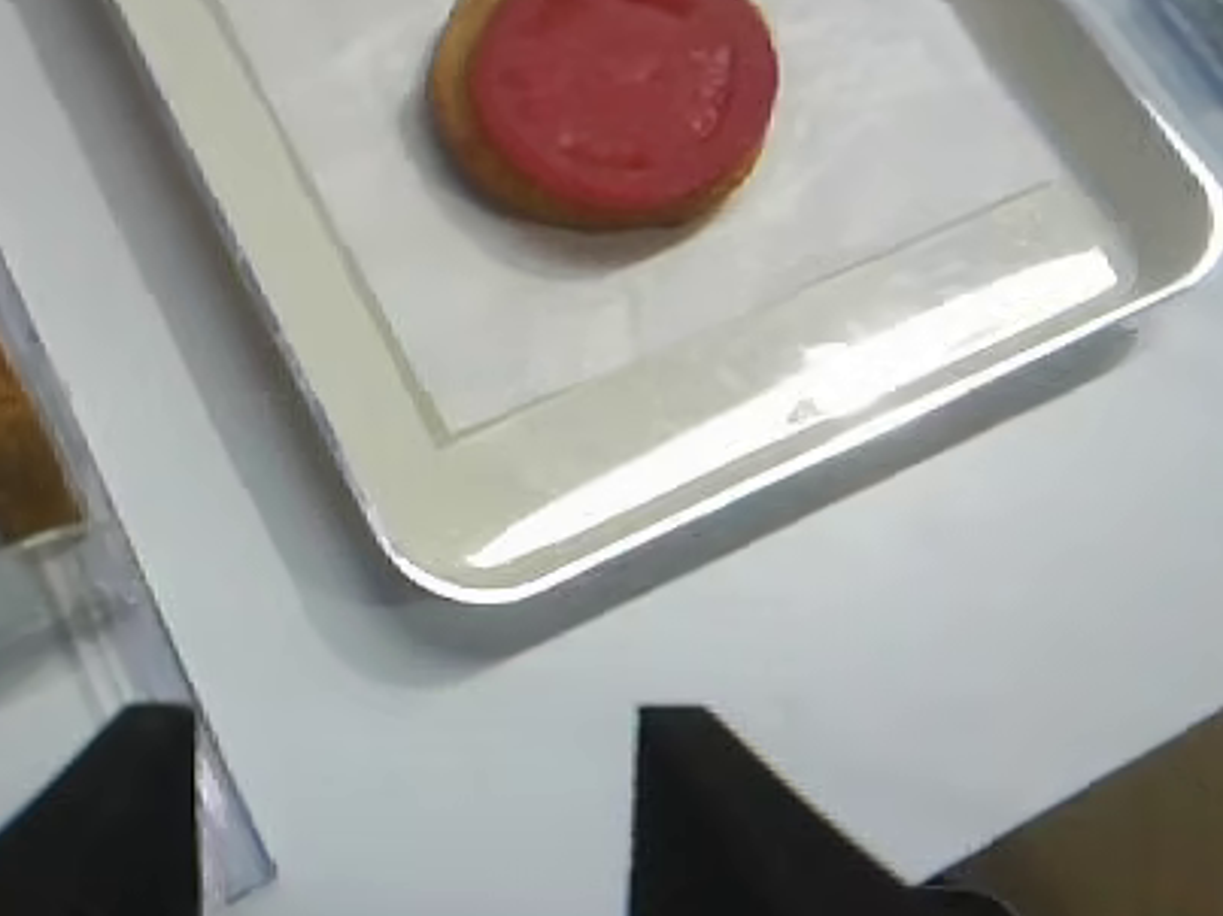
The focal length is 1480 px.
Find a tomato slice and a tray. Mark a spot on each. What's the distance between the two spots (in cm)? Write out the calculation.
Tomato slice: at (623, 68), depth ≈ 40.8 cm
Tray: at (493, 508), depth ≈ 38.5 cm
Difference in the image plane ≈ 12.6 cm
Depth difference = 40.8 - 38.5 = 2.3 cm
Total distance = √(difference in the image plane² + depth difference²) = √(12.6² + 2.3²) = 12.8 cm
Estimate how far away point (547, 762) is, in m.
0.363
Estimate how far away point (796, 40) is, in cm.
44.4
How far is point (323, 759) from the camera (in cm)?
35.9
